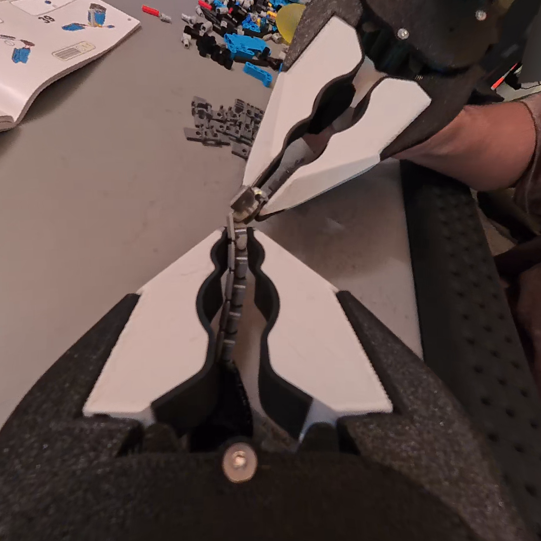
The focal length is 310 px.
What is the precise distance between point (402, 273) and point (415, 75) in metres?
0.168

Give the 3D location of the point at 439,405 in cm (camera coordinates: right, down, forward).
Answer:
(3.4, 2.7, 6.9)

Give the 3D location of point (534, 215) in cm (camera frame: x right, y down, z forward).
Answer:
(29.7, -6.4, 38.1)

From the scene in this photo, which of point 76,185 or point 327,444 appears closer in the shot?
point 327,444

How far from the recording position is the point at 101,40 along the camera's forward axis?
23.9 centimetres

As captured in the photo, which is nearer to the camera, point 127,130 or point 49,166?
point 49,166

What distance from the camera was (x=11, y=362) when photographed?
0.123 metres

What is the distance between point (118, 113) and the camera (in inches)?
8.50

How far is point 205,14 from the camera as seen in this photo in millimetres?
346

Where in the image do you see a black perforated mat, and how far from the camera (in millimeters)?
[476, 331], 259 millimeters

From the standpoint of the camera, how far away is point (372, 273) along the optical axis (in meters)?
0.268

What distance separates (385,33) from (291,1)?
0.436 meters

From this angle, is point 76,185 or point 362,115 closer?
point 362,115

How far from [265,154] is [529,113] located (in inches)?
13.39

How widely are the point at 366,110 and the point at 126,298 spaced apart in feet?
0.454

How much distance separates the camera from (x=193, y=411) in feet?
0.233

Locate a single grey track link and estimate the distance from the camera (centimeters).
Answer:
(245, 202), 13.6 centimeters

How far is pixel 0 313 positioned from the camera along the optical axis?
129 millimetres

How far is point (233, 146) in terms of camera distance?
25.8 cm
